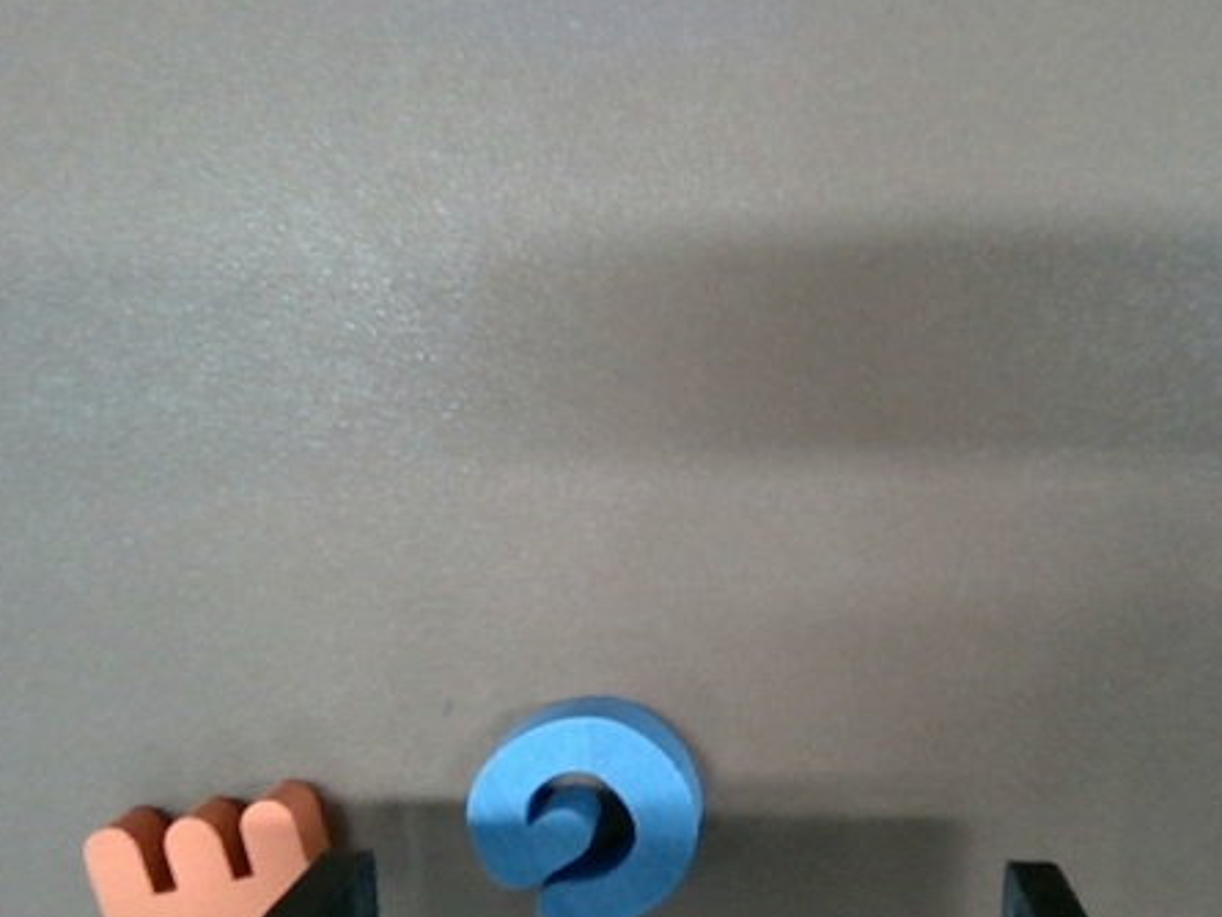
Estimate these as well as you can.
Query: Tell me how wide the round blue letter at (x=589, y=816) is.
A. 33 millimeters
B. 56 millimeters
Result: A. 33 millimeters
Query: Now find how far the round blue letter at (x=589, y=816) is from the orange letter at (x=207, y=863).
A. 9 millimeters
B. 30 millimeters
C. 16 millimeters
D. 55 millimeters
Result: D. 55 millimeters
